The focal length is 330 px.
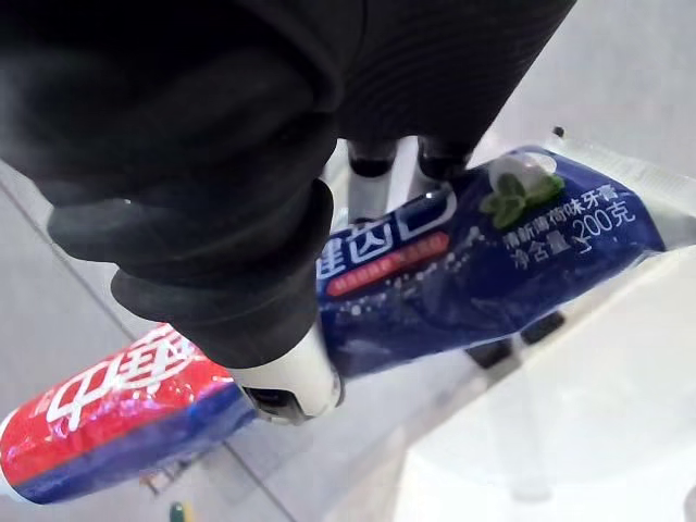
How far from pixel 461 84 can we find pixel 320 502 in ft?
2.517

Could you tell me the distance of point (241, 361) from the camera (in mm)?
83

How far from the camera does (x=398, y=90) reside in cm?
6.8

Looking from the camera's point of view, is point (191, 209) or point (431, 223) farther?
point (431, 223)

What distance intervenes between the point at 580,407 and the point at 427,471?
18.8 cm

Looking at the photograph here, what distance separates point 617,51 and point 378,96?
514 millimetres

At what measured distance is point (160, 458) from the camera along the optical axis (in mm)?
151

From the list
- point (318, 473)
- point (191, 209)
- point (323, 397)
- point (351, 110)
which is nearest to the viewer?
point (191, 209)

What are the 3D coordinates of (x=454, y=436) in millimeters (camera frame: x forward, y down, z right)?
(417, 206, 144)

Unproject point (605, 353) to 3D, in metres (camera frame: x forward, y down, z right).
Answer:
(0.340, 0.083, 0.274)

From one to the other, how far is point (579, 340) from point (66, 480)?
43.3cm

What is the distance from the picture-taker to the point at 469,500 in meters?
0.381

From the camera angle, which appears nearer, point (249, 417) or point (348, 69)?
point (348, 69)

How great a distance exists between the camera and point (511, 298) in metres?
0.110

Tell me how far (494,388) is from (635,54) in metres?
0.434

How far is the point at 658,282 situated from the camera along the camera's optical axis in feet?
1.047

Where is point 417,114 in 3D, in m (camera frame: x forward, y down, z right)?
(0.077, -0.037, 0.018)

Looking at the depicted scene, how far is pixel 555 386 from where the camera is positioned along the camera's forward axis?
363mm

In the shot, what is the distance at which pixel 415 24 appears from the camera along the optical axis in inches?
2.08

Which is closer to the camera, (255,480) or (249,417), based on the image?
(249,417)

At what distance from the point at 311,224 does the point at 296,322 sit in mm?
27

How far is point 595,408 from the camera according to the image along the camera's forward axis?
34.3 centimetres

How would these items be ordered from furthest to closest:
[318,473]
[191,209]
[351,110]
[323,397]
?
[318,473] → [323,397] → [351,110] → [191,209]
